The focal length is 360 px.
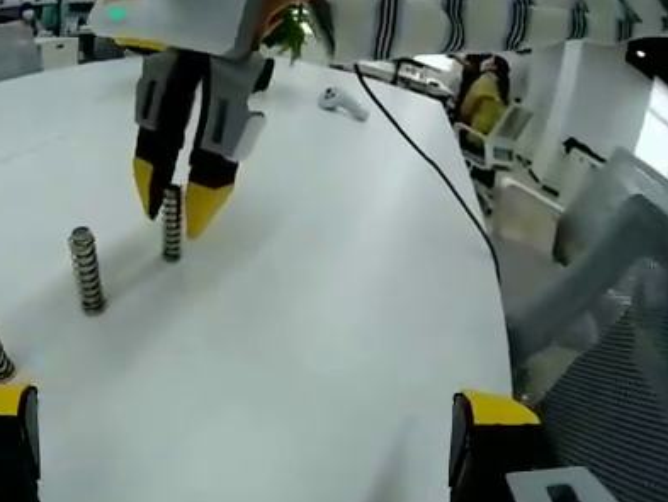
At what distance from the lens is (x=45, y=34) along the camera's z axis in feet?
8.030

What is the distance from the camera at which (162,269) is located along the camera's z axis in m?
0.236

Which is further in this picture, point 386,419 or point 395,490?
point 386,419

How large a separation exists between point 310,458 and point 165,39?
0.679ft

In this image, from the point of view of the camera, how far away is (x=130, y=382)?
0.159m

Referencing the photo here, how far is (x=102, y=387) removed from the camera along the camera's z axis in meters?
0.150

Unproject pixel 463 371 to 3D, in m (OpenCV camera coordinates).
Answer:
(0.095, 0.085, 0.236)

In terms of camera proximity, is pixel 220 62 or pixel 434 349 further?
pixel 434 349

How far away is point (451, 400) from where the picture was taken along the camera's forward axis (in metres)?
0.212

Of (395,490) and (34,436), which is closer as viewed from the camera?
(34,436)

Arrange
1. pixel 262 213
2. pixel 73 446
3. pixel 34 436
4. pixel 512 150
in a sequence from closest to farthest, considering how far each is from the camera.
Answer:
1. pixel 34 436
2. pixel 73 446
3. pixel 262 213
4. pixel 512 150

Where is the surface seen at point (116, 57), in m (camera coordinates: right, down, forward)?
(-0.867, -0.816, 1.135)

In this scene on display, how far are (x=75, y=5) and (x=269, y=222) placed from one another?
229.01 inches

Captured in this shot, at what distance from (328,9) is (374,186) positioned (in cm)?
29.5

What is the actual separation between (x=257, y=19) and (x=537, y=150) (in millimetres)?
5101

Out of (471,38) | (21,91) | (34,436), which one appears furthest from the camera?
(21,91)

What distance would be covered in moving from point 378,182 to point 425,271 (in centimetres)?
19.0

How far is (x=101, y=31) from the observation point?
110 mm

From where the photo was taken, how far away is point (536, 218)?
1370 millimetres

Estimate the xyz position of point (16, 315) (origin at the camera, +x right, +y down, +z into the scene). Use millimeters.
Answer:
(-193, 45, 156)

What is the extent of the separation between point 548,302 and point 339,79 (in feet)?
4.665

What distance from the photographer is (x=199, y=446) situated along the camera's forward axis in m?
0.146

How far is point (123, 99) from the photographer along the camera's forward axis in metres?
0.574
